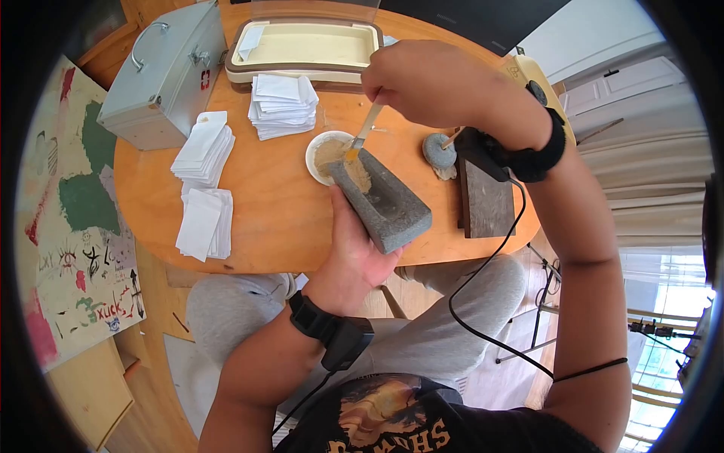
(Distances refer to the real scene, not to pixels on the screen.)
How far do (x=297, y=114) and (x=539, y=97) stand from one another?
0.472 m

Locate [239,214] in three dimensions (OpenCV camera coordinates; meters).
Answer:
(-0.203, -0.029, 0.324)

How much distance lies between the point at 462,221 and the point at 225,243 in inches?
16.81

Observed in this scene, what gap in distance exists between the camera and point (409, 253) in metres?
0.413

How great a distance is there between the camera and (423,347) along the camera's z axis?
447 mm

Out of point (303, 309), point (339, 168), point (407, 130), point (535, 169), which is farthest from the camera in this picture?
point (407, 130)

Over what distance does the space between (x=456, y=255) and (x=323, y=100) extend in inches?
15.64

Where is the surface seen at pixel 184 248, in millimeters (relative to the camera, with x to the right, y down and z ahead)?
(-268, 23, 259)

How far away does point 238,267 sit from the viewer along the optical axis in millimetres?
326

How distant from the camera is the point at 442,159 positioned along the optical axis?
16.20 inches

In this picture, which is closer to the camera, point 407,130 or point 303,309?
point 303,309

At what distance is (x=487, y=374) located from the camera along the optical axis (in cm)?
136.9

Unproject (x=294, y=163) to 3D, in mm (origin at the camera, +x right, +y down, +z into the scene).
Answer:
(-121, -113, 353)

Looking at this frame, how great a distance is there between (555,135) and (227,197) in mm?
387

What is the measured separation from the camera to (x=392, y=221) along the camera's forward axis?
0.740 ft

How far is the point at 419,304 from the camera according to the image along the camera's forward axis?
3.964ft

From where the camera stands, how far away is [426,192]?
0.429 metres

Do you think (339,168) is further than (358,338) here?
Yes

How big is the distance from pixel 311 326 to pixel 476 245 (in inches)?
15.16

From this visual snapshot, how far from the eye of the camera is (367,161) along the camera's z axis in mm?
297

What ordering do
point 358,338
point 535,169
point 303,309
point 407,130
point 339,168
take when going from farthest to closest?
point 407,130 → point 339,168 → point 303,309 → point 358,338 → point 535,169

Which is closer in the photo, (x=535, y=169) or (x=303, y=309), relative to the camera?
(x=535, y=169)

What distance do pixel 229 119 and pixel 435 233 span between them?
439mm
